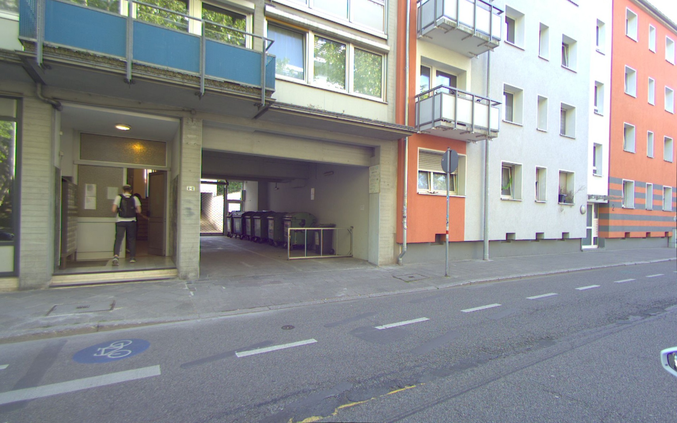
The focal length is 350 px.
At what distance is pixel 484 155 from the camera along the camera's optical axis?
11.9 m

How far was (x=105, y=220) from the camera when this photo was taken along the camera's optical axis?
8.82 metres

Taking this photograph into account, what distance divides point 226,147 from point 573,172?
14.6 m

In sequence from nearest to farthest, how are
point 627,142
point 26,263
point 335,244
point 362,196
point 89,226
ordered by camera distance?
1. point 26,263
2. point 89,226
3. point 362,196
4. point 335,244
5. point 627,142

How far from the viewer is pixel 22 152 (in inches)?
241

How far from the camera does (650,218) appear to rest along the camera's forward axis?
63.8ft

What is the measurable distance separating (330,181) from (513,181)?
7070 mm

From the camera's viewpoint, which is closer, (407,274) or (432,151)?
(407,274)

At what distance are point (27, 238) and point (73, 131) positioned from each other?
343 centimetres

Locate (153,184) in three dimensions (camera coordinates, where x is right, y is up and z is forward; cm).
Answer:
(-533, 81, 984)

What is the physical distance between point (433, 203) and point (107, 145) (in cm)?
919

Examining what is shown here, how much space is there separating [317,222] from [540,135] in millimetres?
9585

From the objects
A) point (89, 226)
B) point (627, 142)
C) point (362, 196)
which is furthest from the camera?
point (627, 142)

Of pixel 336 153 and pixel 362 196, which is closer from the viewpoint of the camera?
pixel 336 153

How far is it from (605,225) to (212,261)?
1786 centimetres

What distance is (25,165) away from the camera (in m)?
6.13

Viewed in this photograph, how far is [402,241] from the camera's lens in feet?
33.2

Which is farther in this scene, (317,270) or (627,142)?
(627,142)

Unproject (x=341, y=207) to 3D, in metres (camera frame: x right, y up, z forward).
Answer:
(0.01, 0.21, 12.16)

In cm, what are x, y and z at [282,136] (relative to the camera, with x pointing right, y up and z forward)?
(-155, 195, 912)

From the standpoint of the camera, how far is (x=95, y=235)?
28.5ft

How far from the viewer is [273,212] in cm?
1555

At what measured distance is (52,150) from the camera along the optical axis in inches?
261
